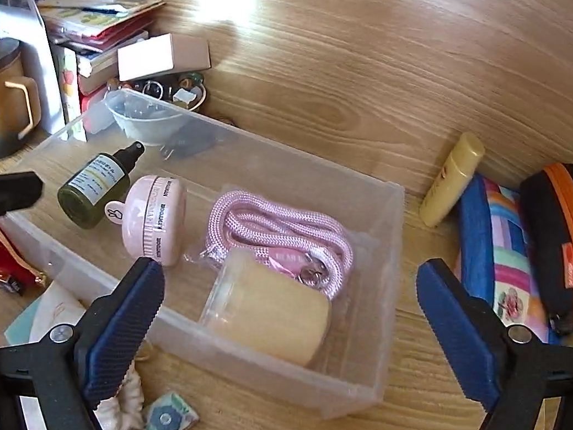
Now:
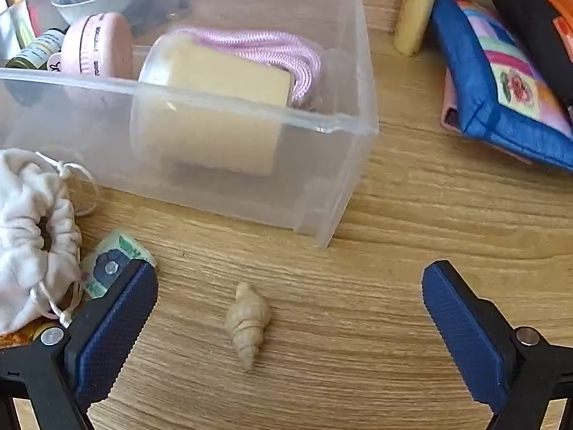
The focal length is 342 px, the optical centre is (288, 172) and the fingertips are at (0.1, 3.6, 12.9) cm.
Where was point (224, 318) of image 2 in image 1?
out of view
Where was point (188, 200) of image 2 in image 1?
[227, 374]
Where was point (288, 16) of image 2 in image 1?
[332, 197]
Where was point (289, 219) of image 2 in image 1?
[303, 403]
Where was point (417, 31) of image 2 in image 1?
[443, 210]
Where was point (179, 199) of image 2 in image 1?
[220, 372]
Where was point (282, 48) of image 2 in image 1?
[319, 232]
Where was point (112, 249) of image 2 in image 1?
[166, 405]
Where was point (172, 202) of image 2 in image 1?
[214, 372]
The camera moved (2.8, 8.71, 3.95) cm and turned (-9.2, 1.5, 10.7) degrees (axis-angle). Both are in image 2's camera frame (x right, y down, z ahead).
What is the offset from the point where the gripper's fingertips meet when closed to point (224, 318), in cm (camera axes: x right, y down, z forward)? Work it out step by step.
In image 1: out of view, so can't triangulate
Depth ≈ 13.6 cm
Right of the camera ≈ -2.7 cm
Down from the camera ≈ 6.3 cm
Offset = (right, down, depth) − fingertips = (-2.7, 6.3, 13.6) − (0.1, 3.6, 12.9) = (-2.8, 2.7, 0.7) cm
If I closed now, would that point be between the fingertips? no
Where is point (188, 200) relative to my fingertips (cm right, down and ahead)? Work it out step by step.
In image 1: (227, 374)
Lens distortion: too large to triangulate
Depth ≈ 16.1 cm
Right of the camera ≈ -4.9 cm
Down from the camera ≈ 1.4 cm
Offset = (right, down, depth) − fingertips = (-4.9, 1.4, 16.1) − (0.1, 3.6, 12.9) = (-5.0, -2.2, 3.2) cm
If I closed now, would that point be between the fingertips? no
